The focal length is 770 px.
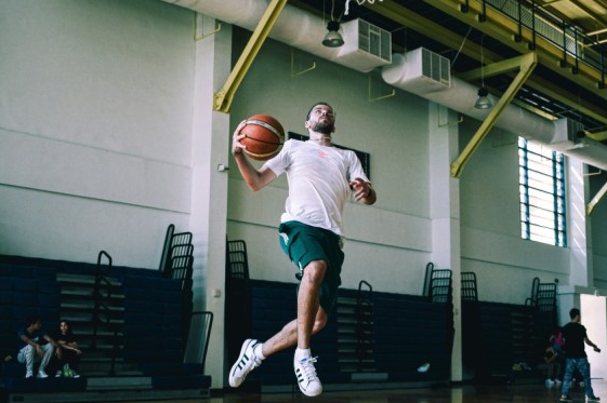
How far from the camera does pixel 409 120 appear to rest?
57.9ft

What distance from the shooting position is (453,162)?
58.2 feet

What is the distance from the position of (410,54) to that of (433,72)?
0.59 meters

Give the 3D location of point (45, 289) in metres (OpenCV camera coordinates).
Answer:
(-3.40, 1.16, 10.08)

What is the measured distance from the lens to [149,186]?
40.6 ft

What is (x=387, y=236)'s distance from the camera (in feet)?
54.3

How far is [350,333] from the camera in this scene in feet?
47.8

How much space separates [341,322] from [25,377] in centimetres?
671

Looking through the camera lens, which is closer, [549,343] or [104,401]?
[104,401]

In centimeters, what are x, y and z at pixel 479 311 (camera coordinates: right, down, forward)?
(407, 255, 1761)

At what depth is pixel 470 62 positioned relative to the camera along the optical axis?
17970 millimetres

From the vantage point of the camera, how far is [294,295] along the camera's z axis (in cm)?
1340

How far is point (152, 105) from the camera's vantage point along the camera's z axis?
12.7m

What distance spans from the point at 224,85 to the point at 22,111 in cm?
329

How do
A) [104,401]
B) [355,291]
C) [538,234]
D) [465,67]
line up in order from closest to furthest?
[104,401], [355,291], [465,67], [538,234]

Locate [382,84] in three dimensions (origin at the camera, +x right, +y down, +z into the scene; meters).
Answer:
(1.74, -2.57, 16.93)

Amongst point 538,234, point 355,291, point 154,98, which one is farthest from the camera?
point 538,234

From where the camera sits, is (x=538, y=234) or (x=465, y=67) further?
(x=538, y=234)

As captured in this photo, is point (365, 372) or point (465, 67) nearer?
point (365, 372)

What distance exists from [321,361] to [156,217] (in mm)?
3815

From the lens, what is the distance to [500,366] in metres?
17.8

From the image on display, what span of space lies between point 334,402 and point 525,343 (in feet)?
33.0

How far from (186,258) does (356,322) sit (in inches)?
162
